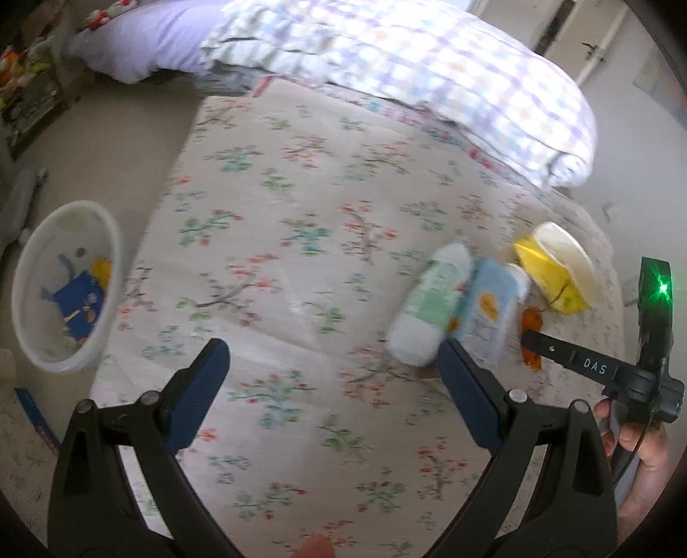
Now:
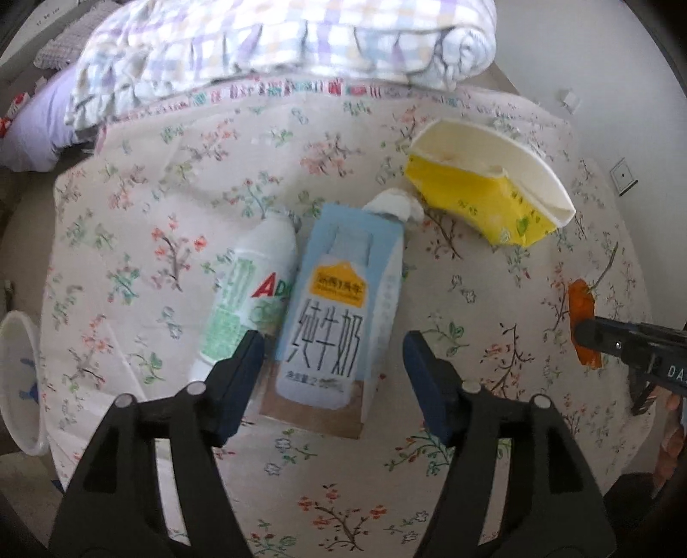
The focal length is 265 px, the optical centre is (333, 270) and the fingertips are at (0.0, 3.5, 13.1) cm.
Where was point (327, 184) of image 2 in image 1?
[471, 231]
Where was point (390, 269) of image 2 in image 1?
[510, 307]
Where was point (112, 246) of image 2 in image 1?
[290, 195]
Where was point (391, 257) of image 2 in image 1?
[511, 300]
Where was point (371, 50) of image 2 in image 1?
[513, 142]
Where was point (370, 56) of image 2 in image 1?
[510, 146]
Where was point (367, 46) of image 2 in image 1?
[511, 139]
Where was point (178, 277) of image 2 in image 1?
[370, 253]
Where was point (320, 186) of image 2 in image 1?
[467, 230]
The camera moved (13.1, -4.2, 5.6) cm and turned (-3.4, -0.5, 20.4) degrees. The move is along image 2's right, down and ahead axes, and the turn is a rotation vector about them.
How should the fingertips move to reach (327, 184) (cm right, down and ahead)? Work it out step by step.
Same point in image 1: (471, 231)
Lens distortion: too large to triangulate
Depth by eye: about 19.7 cm
Right of the camera: about -0.4 cm
Down from the camera: about -6.6 cm
Offset = (right, down, depth) - fingertips = (-0.4, -6.6, 19.7) - (0.0, 3.5, 13.1) = (-0.4, -10.1, 6.6) cm
If I closed now, would that point be between the fingertips? no
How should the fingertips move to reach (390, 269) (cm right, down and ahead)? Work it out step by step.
Same point in image 1: (510, 307)
Lens distortion: too large to triangulate
Depth by eye: about 13.8 cm
Right of the camera = (x - centre x) * depth / focal length = (390 - 333) * 13.8 / 265 = 3.0 cm
Down from the camera = (y - centre y) * depth / focal length = (269 - 270) * 13.8 / 265 = -0.1 cm
Offset = (right, down, depth) - fingertips = (3.0, -0.1, 13.8) - (0.0, 3.5, 13.1) = (3.0, -3.6, 0.7) cm
If I closed now, would that point be between the fingertips? no
